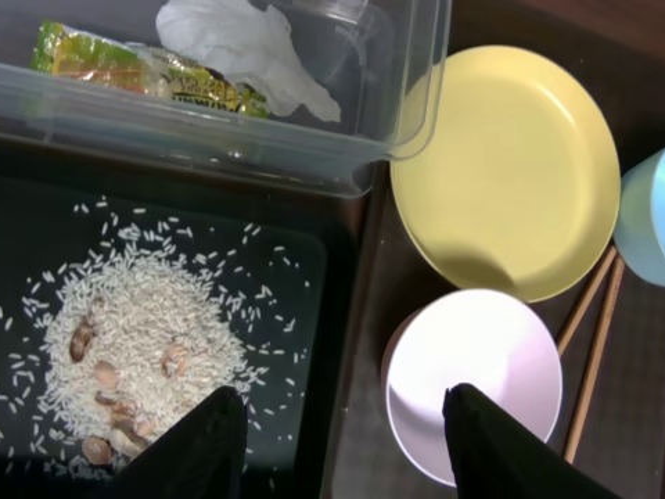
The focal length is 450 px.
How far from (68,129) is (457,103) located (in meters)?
0.256

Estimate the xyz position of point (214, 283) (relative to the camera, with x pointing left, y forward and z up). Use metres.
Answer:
(0.075, 0.286, -0.021)

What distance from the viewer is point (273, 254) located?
0.296 m

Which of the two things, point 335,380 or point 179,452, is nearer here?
point 179,452

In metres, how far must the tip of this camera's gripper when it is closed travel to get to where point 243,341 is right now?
0.202

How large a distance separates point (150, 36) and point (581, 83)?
0.326m

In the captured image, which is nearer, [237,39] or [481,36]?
[237,39]

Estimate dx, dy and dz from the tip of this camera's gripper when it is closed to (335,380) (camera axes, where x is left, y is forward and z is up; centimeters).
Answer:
(-0.2, 19.2, -5.0)

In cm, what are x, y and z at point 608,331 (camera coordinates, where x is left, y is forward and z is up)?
(-21.9, 35.0, -6.5)

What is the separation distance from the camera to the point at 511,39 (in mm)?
347

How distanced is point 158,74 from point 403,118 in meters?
0.151

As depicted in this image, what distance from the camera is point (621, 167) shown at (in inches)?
14.29

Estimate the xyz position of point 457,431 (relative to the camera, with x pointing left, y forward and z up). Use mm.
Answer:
(-25, 87, -36)

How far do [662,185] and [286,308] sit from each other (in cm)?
32.3

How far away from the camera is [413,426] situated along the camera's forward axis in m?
0.293

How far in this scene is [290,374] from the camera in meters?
0.293

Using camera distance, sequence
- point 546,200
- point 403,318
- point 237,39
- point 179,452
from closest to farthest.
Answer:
point 179,452, point 237,39, point 403,318, point 546,200

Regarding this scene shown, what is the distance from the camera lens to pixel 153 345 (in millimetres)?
271

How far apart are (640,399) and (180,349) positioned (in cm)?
35.3

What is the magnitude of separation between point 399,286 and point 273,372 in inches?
4.06

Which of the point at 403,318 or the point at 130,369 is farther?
the point at 403,318

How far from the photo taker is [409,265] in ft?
1.040

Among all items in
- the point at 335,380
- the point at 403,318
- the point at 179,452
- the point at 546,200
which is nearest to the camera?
the point at 179,452

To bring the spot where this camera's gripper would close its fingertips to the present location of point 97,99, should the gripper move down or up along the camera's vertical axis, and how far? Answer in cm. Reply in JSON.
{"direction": "up", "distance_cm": 9.6}

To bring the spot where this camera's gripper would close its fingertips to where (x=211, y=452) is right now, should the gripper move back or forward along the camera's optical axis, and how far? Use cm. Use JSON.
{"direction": "back", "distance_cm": 1.7}

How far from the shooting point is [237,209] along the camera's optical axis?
28.8 centimetres

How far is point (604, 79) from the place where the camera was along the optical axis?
0.366m
